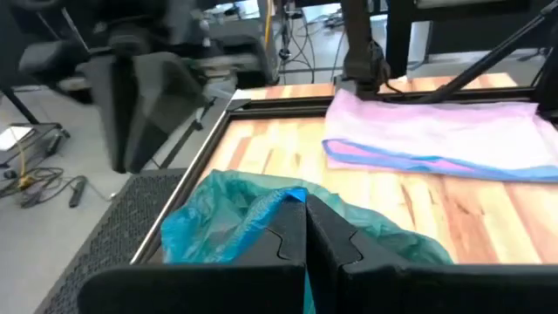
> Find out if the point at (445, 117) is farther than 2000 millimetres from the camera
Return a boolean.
False
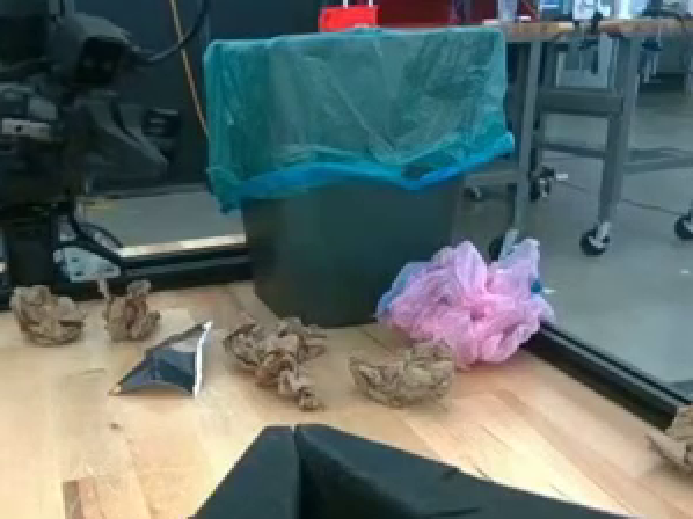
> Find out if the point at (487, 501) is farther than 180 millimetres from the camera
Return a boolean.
False
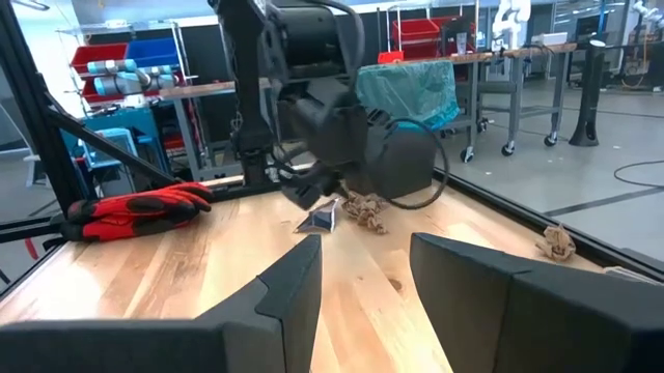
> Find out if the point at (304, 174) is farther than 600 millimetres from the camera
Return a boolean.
False
